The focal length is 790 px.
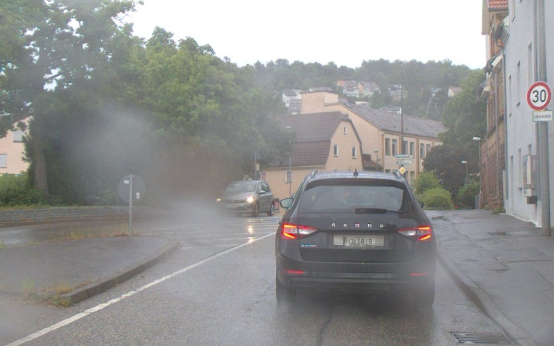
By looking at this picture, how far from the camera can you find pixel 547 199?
19878 millimetres

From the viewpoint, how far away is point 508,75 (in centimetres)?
2862

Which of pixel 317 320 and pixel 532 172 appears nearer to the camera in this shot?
pixel 317 320

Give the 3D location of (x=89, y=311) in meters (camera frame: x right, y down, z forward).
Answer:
(-1.92, 1.36, 8.19)

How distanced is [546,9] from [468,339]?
14.8 metres

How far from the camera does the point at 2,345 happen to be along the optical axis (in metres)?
6.55

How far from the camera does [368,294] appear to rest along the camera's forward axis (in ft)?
25.5

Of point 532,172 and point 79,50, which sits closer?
point 532,172

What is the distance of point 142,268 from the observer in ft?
37.6

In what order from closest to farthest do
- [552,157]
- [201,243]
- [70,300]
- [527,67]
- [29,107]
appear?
[70,300], [201,243], [552,157], [527,67], [29,107]

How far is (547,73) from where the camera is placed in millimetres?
20106

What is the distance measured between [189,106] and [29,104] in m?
7.97

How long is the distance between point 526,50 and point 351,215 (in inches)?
677

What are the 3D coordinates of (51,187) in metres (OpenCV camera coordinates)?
(-8.29, 0.49, 29.40)

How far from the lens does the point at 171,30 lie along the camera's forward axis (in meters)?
52.8

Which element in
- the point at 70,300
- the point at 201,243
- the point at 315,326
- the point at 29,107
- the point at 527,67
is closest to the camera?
the point at 315,326

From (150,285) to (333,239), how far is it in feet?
10.9

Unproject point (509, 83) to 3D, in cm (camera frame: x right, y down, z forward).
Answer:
(837, -307, 2839)

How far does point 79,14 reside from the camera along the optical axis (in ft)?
88.2

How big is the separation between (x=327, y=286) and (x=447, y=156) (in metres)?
68.4

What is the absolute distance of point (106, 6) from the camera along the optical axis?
30.0 m

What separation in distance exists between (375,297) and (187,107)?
1059 inches

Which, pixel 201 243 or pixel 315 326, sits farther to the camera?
pixel 201 243
